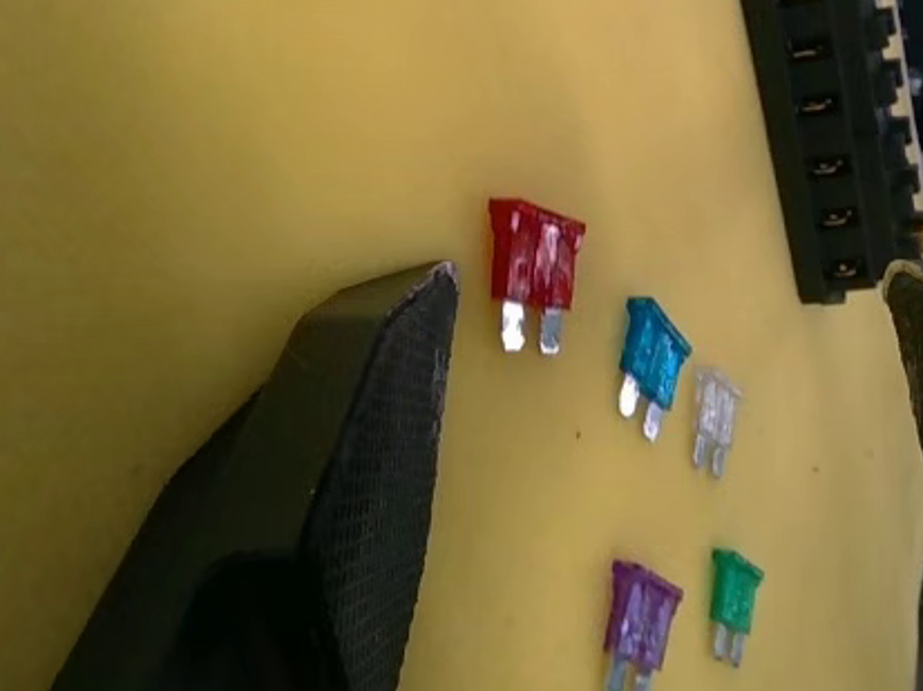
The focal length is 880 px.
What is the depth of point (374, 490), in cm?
6.5
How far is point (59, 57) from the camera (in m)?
0.063
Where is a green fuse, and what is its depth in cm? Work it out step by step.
Location: (734, 587)
Endpoints: (733, 665), (738, 555)
Apparent size = √((738 - 733)² + (665 - 555)²) = 110 px
Real size ≈ 2.0 cm
Distance from the camera = focal length · real size / apparent size = 880 · 2.0 / 110 = 16.0 cm
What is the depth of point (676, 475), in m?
0.151
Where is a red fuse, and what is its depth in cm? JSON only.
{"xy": [535, 240], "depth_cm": 11.3}
